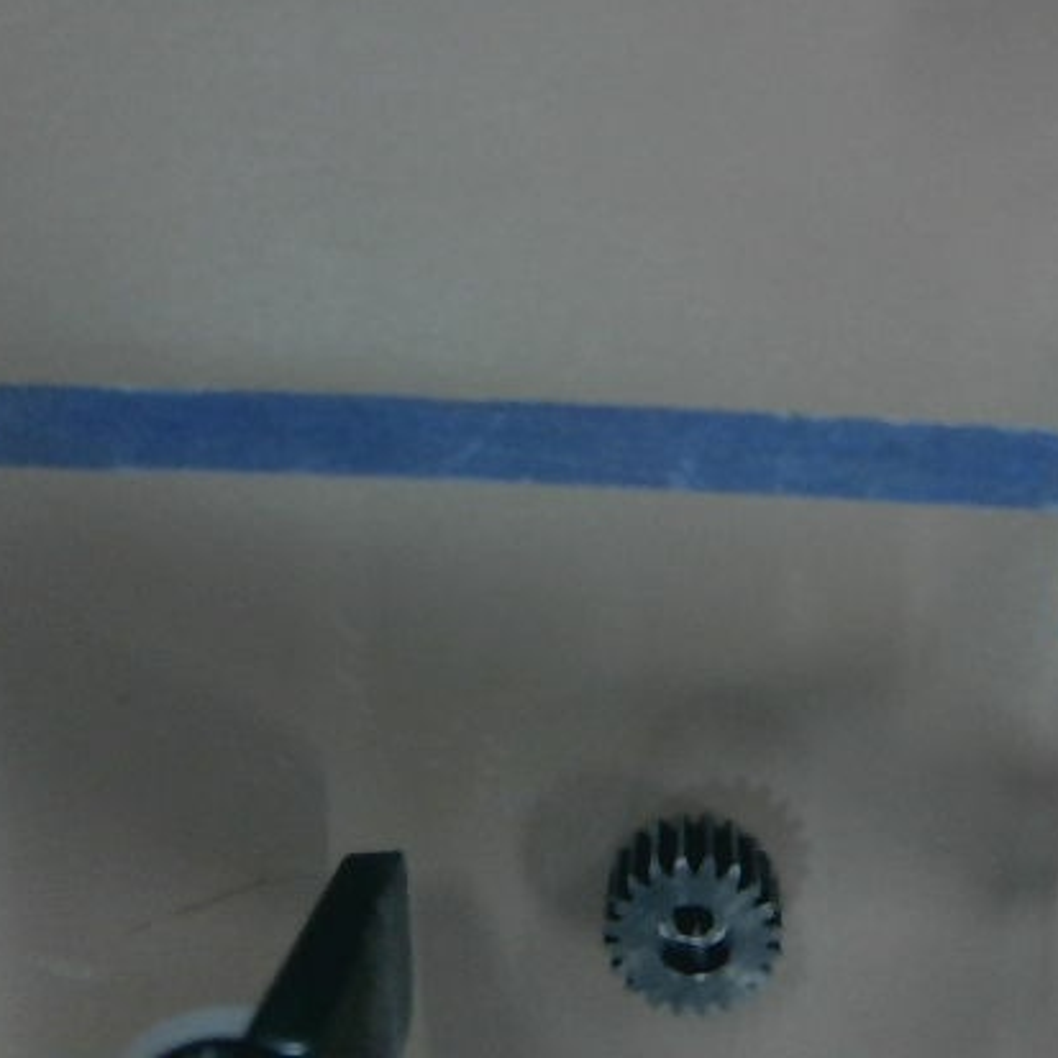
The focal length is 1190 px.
Question: how wide the bearing gear near (695, 918) is? Roughly is fine.
Answer: Approximately 2 centimetres.

Question: Need depth of the bearing gear near (695, 918) from the camera. Roughly is fine.
Answer: Approximately 15 centimetres.

